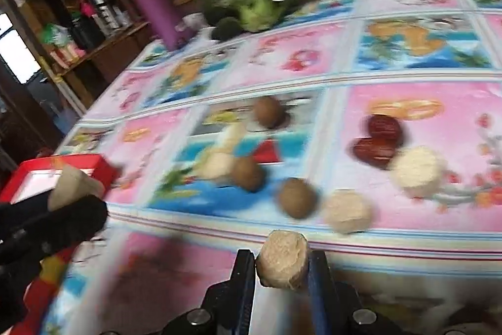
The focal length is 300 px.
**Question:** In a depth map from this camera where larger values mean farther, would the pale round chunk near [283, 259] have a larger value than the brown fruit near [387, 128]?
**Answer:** no

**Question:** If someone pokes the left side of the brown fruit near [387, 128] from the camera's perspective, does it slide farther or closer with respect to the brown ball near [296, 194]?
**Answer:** farther

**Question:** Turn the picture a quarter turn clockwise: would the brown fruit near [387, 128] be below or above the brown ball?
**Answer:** below

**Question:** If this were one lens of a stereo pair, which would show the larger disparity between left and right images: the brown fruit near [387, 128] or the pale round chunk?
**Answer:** the pale round chunk

